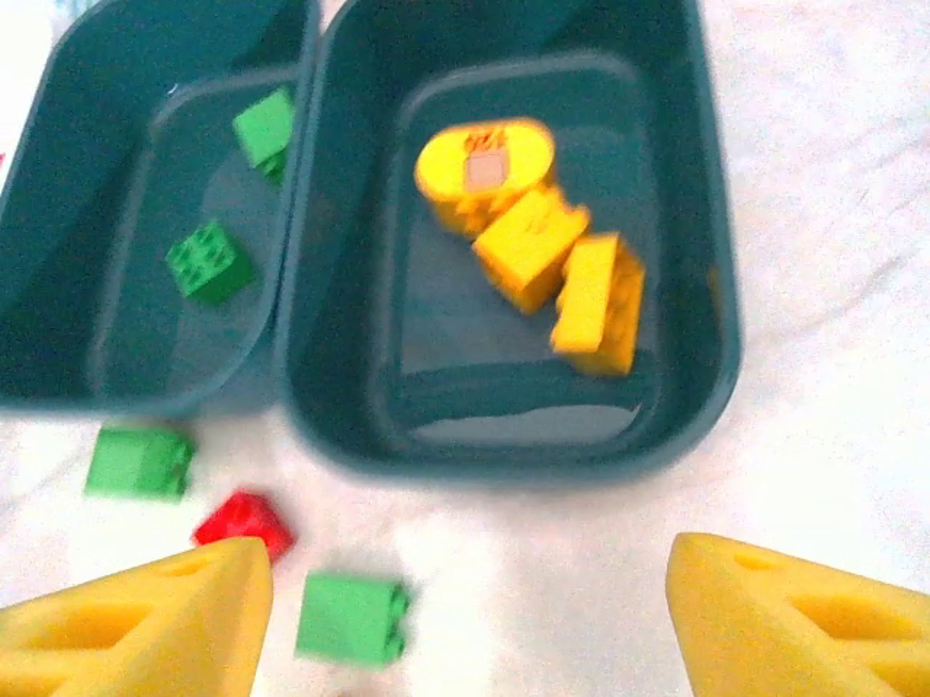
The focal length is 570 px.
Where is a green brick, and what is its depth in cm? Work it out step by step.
Position in the image: (350, 616)
Edges: (302, 611), (397, 626)
Size in the image = sqrt((397 - 302)^2 + (626 - 611)^2) = 96 px
True size ≈ 4.0 cm
Depth = focal length * true size / size in the image = 570 * 4.0 / 96 = 23.8 cm
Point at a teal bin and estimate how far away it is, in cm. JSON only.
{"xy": [414, 376], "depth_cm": 26.9}
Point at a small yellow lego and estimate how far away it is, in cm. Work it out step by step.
Position in the image: (599, 301)
Edges: (588, 372), (611, 233)
Size in the image = sqrt((611 - 588)^2 + (372 - 233)^2) = 141 px
True size ≈ 5.8 cm
Depth = focal length * true size / size in the image = 570 * 5.8 / 141 = 23.4 cm
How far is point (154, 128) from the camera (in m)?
0.361
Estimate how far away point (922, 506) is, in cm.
20.8
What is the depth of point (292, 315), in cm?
22.1
